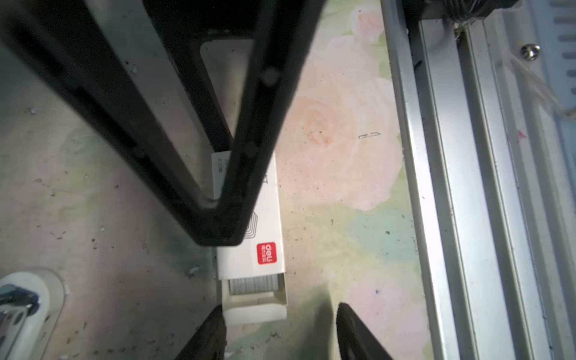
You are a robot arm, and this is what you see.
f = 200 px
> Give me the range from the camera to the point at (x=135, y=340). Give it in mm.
The depth is 99 mm.
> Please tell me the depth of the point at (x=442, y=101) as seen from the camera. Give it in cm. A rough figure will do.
Depth: 12 cm.
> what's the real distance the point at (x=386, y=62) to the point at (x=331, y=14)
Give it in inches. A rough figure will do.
Around 2 in.
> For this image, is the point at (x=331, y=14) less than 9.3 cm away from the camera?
No
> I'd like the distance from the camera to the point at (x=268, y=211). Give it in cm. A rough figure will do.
About 9 cm from the camera.
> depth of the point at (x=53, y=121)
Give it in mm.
Around 110 mm.
